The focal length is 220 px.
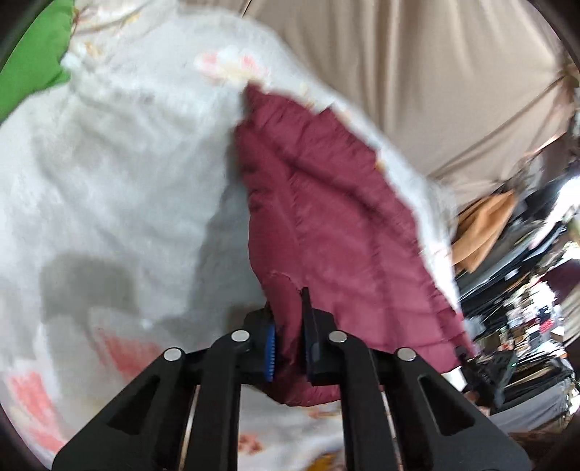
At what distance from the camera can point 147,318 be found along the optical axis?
0.126m

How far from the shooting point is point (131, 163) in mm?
162

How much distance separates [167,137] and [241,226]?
0.419ft

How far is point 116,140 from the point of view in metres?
0.157

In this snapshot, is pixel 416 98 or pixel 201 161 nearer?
pixel 201 161

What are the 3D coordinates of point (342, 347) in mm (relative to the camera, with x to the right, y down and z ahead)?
(19, 39, 70)

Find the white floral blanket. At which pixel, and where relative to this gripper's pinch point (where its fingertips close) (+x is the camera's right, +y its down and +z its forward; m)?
(120, 174), offset (-0.147, -0.089, 0.021)

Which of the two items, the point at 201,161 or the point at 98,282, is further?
the point at 201,161

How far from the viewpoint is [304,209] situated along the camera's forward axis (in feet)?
0.803

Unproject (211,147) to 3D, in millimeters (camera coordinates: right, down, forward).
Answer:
(-87, -101, 232)

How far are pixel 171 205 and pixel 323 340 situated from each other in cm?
16.4

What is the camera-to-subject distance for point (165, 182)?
17.9cm

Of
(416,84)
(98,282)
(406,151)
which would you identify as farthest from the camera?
(406,151)

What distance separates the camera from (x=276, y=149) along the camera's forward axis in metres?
0.256

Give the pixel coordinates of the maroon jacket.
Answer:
(337, 232)

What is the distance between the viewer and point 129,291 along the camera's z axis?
0.412ft

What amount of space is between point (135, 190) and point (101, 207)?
1.36 inches

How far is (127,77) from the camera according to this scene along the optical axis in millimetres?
184

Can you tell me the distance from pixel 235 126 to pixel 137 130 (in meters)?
0.130
